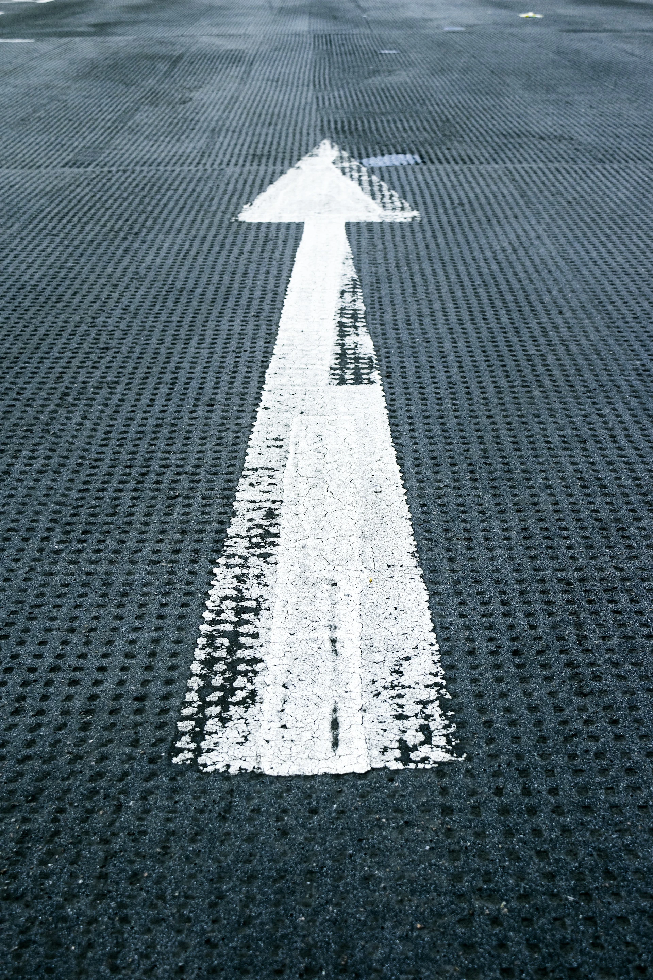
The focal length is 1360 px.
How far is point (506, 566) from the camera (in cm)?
241.1
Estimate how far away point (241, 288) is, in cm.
330.8
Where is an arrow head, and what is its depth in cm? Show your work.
Location: (328, 192)
Endpoints: (246, 204), (418, 212)
Apparent size = √((418 - 246)² + (212 - 204)²) = 172 px
Actual size ≈ 49.8 cm
Distance from the camera = focal length · actual size / apparent size = 1360 · 49.8 / 172 = 393.8 cm
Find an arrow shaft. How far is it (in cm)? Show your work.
Location: (319, 564)
Endpoints: (311, 771), (327, 223)
Apparent size = √((327 - 311)² + (771 - 223)²) = 548 px
Actual size ≈ 95.6 cm
Distance from the camera = focal length · actual size / apparent size = 1360 · 95.6 / 548 = 237.3 cm
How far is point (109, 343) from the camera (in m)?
3.051
